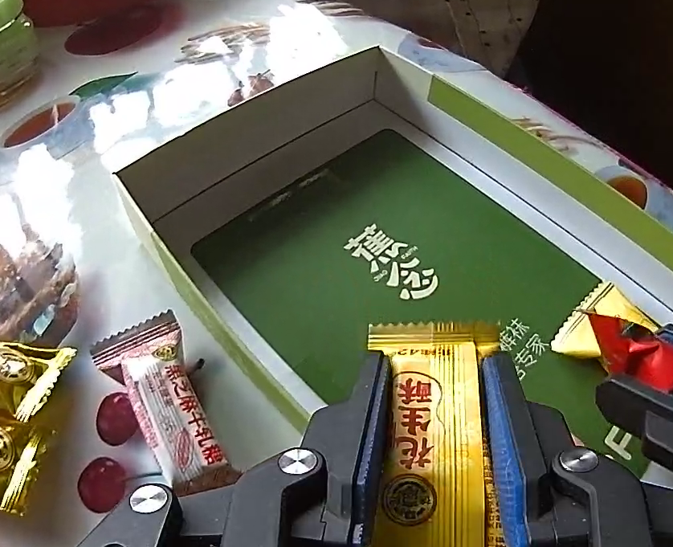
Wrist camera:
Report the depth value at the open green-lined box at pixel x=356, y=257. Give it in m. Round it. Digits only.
0.20
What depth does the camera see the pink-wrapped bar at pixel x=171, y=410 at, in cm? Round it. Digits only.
15
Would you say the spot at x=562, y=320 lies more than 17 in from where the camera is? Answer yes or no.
no
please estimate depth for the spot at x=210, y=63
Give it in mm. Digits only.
289
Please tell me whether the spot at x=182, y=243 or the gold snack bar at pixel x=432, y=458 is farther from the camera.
spot at x=182, y=243
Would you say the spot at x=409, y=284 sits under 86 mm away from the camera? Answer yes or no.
no
